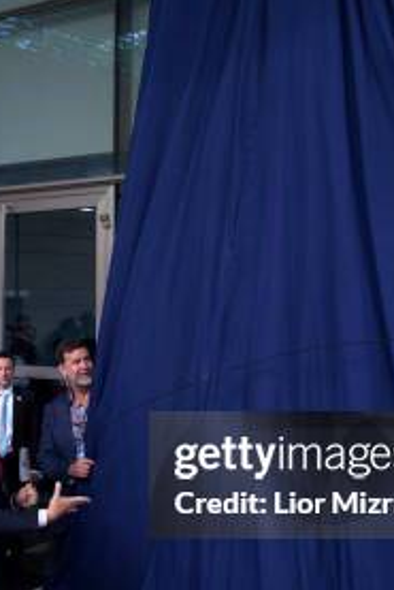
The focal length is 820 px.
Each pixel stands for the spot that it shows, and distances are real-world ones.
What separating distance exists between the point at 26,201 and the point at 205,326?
305 cm

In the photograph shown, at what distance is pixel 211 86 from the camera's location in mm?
2828

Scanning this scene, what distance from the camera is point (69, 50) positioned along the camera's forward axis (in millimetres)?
5352

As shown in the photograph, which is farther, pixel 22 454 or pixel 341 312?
pixel 22 454

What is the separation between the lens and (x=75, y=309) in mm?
5153

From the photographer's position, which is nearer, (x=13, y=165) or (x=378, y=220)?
(x=378, y=220)

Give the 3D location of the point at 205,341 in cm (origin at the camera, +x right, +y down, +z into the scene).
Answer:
(3, 15, 268)

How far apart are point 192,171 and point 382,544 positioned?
1.34 m

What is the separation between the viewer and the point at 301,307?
98.6 inches

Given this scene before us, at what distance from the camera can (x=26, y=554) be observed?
482 cm

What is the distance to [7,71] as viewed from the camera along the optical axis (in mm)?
5674

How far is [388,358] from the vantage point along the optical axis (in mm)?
2340

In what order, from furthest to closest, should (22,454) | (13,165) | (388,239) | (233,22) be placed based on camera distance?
(13,165), (22,454), (233,22), (388,239)

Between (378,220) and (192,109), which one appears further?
(192,109)

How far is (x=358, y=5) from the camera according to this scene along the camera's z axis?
2.53 m

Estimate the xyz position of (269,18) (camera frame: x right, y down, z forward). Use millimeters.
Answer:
(242, -923, 2697)

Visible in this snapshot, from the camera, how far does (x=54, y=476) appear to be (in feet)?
12.7

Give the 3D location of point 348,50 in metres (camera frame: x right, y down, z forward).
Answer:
(0.48, -0.77, 2.54)

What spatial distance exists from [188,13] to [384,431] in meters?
1.64

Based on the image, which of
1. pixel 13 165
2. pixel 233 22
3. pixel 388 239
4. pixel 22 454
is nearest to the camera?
pixel 388 239

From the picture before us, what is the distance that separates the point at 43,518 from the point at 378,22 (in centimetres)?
184

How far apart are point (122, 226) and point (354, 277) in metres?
0.97

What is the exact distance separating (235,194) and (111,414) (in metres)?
0.88
